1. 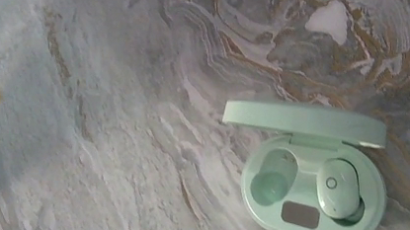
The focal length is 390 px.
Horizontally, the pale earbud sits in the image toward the right.
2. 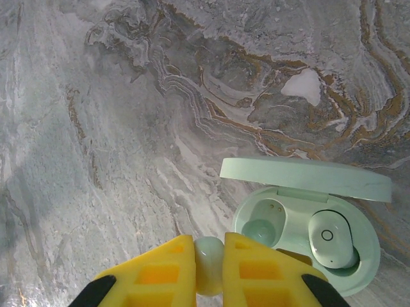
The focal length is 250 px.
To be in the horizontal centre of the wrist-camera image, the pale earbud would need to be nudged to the left.
